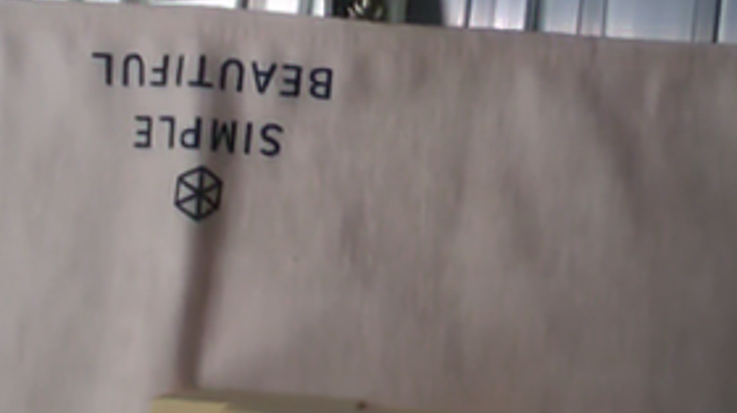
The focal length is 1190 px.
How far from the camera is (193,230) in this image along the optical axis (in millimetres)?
410

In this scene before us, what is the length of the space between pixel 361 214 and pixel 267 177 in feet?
0.115

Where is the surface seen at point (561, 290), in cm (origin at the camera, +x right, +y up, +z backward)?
(6.6, -2.9, -40.4)

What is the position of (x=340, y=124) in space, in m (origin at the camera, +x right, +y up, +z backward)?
(-0.009, 0.028, -0.413)

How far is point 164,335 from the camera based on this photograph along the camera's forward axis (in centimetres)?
40.8

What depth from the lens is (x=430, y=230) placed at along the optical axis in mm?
409

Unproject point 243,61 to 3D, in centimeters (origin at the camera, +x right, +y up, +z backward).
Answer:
(-4.3, 4.9, -41.2)

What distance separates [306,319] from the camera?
40.8cm

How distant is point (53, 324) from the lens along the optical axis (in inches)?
16.20

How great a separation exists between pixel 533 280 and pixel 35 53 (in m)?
0.187

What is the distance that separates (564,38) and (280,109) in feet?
0.332

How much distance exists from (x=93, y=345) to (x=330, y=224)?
9.0 cm

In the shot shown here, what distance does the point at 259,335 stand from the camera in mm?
409

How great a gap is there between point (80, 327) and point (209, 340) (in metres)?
0.044

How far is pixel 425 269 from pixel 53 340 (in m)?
0.128

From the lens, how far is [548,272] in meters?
0.405

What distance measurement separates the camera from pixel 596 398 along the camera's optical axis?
400 millimetres

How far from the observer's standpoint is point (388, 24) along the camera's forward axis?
0.409 m
